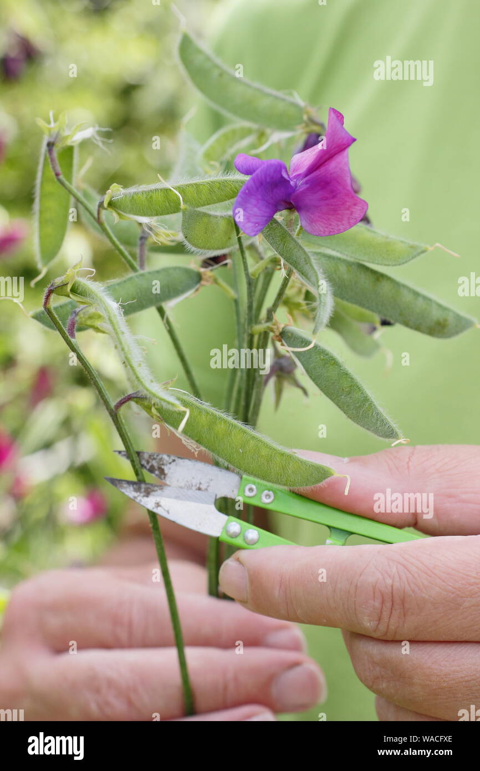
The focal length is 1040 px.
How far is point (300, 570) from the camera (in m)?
0.315
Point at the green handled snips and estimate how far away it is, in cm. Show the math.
Location: (215, 484)
Opposite edges: (107, 480), (419, 537)
Size in pixels = √((419 - 107)² + (537 - 480)²) = 317 px
Real size ≈ 9.8 cm
Depth = focal length · real size / size in pixels = 1040 · 9.8 / 317 = 32.2 cm
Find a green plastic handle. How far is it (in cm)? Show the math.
Location: (319, 513)
Opposite edges: (240, 487), (420, 537)
Size in pixels = √((420 - 240)² + (537 - 487)²) = 187 px
Real size ≈ 5.9 cm
Depth = focal length · real size / size in pixels = 1040 · 5.9 / 187 = 32.8 cm
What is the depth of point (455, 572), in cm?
30.5
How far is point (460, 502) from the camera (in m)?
0.325
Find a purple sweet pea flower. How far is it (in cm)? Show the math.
Location: (302, 186)
Opposite edges: (233, 207), (349, 172)
Size in pixels = √((349 - 233)² + (207 - 172)²) = 121 px
Real size ≈ 3.2 cm
Depth = focal length · real size / size in pixels = 1040 · 3.2 / 121 = 27.5 cm
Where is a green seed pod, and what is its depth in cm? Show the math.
Location: (238, 444)
Opposite edges: (134, 399), (318, 482)
Size in pixels = √((318 - 134)² + (482 - 399)²) = 202 px
Real size ≈ 5.7 cm
Depth = focal length · real size / size in pixels = 1040 · 5.7 / 202 = 29.3 cm
